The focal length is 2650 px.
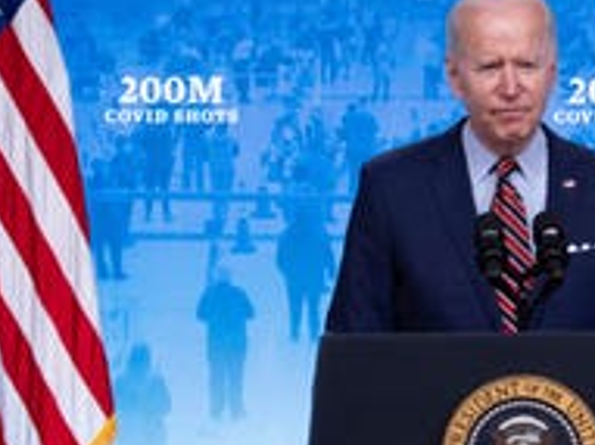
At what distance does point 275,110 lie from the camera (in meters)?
7.10

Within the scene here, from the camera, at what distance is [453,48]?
10.7 ft

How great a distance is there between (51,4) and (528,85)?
3928mm

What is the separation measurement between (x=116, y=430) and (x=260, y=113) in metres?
0.93

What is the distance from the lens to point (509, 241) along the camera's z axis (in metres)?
3.22

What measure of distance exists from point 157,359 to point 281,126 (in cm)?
71

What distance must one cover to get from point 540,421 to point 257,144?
4.40 meters

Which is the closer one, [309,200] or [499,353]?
[499,353]

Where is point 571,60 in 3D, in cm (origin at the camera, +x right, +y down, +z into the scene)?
(73, -43, 707)

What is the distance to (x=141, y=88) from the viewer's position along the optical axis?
708cm

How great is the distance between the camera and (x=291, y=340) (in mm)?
7111

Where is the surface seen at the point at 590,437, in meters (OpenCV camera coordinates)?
(0.30, 0.22, 2.73)

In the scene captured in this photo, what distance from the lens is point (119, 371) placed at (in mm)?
7106

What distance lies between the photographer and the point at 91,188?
7.08 meters

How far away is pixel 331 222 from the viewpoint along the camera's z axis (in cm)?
712

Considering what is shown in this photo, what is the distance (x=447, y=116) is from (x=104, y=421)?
1.30 meters

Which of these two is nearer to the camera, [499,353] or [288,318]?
[499,353]

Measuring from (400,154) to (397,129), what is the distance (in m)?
3.68

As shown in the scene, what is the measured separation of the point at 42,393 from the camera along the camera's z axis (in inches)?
257

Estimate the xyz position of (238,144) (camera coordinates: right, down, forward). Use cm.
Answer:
(-16, -21, 709)

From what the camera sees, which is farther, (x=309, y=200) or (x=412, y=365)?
(x=309, y=200)
